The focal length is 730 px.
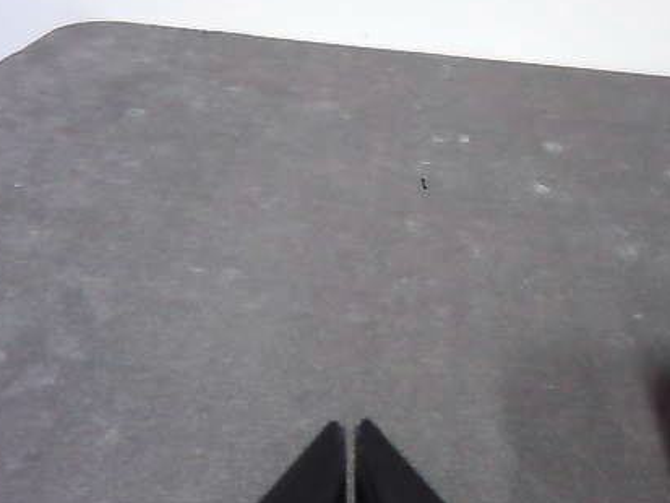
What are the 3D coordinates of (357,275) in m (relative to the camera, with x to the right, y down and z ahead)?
(0.012, 0.012, 0.388)

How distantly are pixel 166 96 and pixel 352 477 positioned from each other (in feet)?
1.565

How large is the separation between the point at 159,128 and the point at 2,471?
31.2cm

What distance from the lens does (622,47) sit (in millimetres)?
708

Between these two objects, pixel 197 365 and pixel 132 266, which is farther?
pixel 132 266

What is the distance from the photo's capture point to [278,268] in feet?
1.272

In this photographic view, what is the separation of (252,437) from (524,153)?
1.103 ft

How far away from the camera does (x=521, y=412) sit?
307mm

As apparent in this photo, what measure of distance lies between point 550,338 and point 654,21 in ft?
1.539

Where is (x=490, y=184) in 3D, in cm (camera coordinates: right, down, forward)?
(10.4, -4.5, 49.0)

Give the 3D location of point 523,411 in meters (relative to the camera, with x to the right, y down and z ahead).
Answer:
(0.079, 0.068, 0.308)

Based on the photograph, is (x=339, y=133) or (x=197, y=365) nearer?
(x=197, y=365)

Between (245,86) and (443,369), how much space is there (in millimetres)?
368

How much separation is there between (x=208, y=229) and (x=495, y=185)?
0.195 metres

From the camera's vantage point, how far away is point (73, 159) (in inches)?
18.80

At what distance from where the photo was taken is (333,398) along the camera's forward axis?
30.7 centimetres

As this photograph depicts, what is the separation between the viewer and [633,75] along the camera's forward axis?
2.340 feet

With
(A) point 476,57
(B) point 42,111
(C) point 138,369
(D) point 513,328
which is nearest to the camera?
(C) point 138,369

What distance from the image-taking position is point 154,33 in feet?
2.381

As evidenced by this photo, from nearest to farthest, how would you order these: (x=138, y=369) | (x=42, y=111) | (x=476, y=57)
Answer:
(x=138, y=369)
(x=42, y=111)
(x=476, y=57)

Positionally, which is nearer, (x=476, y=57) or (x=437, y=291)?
(x=437, y=291)

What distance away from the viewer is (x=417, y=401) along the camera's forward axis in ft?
1.014

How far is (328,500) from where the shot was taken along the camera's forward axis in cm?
9.7
